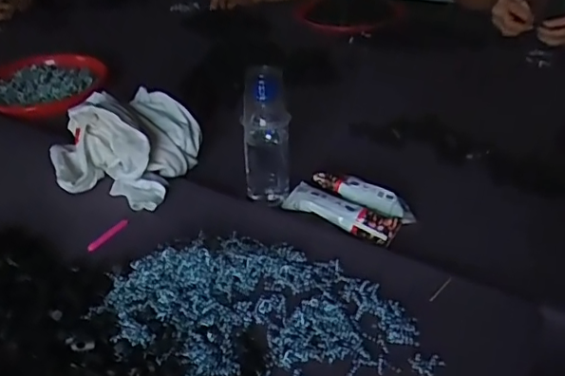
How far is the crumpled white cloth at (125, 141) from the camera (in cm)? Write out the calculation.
Edge pixels: (49, 148), (199, 148)
Actual size ≈ 21.4 cm
Apparent size = 199 - 49 = 150 px
Focal length ≈ 560 px
Distance from the camera = focal length * actual size / apparent size = 560 * 21.4 / 150 = 79.9 cm
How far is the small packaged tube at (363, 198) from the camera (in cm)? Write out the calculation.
Edge pixels: (313, 174), (416, 218)
Actual size ≈ 14.6 cm
Apparent size = sqrt((416 - 313)^2 + (218 - 174)^2) = 112 px
Distance from the camera = focal length * actual size / apparent size = 560 * 14.6 / 112 = 73.0 cm
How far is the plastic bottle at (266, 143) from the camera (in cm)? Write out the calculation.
Edge pixels: (267, 65), (264, 201)
Actual size ≈ 17.7 cm
Apparent size = sqrt((267 - 264)^2 + (201 - 65)^2) = 136 px
Distance from the camera = focal length * actual size / apparent size = 560 * 17.7 / 136 = 72.9 cm
